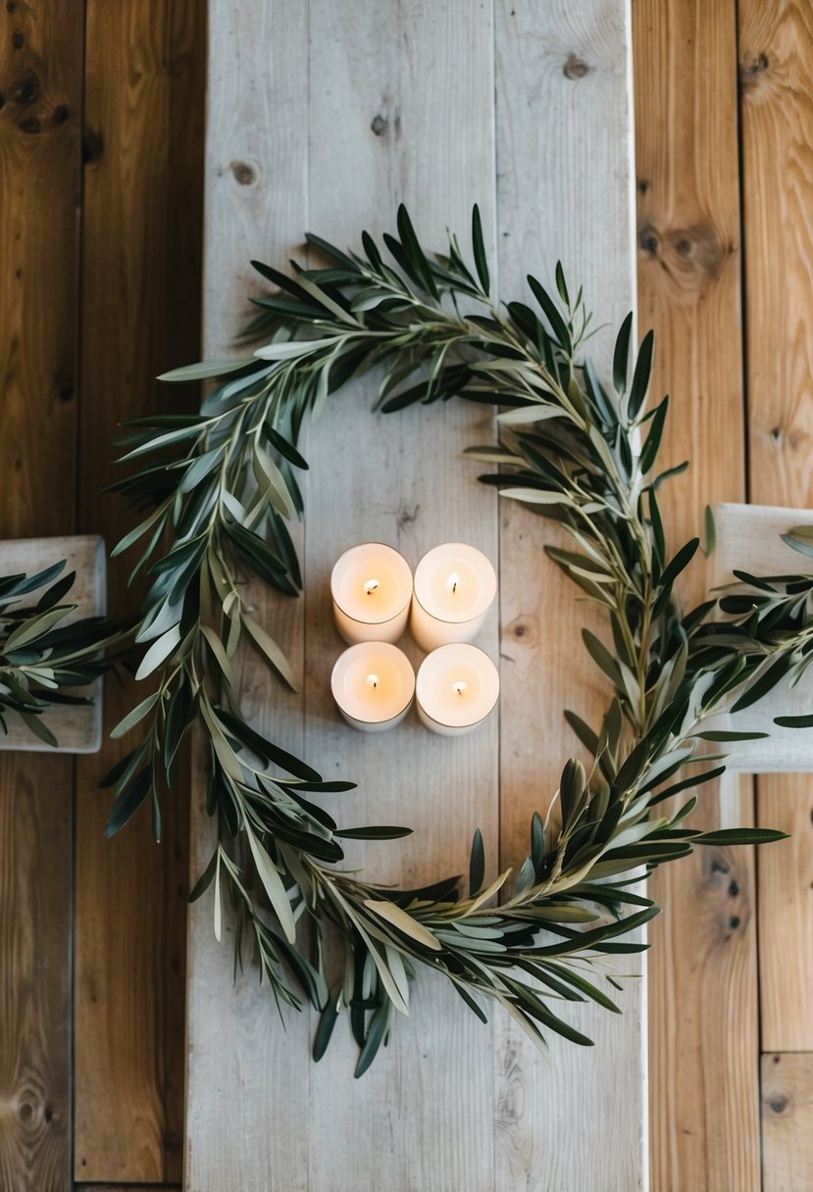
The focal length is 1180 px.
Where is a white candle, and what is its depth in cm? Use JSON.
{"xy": [451, 595], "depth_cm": 74.8}
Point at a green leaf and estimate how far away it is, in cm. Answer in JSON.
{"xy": [272, 886], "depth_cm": 73.0}
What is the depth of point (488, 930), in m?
0.74
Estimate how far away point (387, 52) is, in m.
0.81
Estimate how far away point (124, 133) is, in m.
0.99
